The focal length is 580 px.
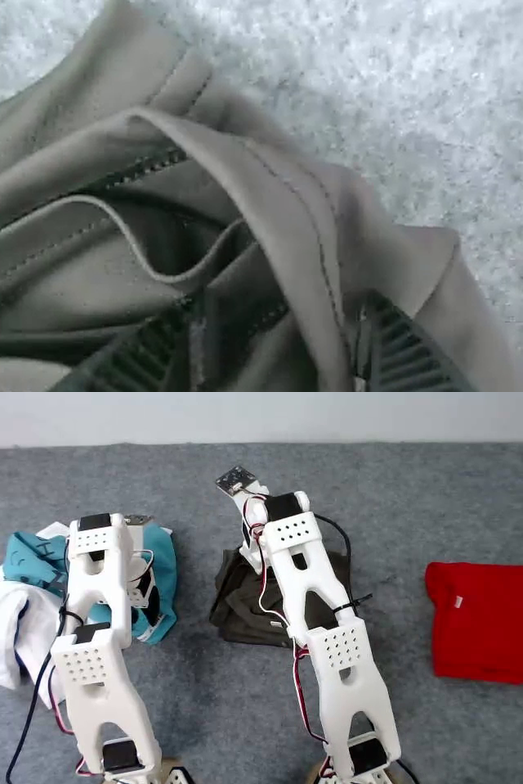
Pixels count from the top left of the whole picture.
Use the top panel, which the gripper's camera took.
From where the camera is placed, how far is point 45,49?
0.136m

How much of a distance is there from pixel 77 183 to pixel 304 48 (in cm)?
6.2

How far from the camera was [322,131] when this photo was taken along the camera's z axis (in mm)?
145

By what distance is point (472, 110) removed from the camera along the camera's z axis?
0.146m

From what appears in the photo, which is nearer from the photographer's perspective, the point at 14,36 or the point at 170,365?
the point at 170,365

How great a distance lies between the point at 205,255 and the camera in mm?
141

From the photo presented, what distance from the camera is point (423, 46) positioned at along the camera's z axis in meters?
0.142

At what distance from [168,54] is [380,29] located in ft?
0.166

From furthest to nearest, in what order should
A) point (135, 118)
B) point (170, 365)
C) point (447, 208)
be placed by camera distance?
point (447, 208) → point (135, 118) → point (170, 365)

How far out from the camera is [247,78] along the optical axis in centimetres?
14.1

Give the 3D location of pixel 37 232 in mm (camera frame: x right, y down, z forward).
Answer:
(-53, 9, 137)

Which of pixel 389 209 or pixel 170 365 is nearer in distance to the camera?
pixel 170 365

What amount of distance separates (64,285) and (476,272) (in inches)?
4.20

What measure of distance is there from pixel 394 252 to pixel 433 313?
0.80 inches

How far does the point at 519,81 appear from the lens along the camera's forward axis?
0.475ft

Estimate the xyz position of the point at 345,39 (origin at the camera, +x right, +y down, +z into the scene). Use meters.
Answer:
(0.020, -0.037, 0.140)

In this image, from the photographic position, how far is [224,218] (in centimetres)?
14.1

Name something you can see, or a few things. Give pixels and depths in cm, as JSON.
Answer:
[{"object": "olive shirt", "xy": [81, 253], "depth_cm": 14.0}]
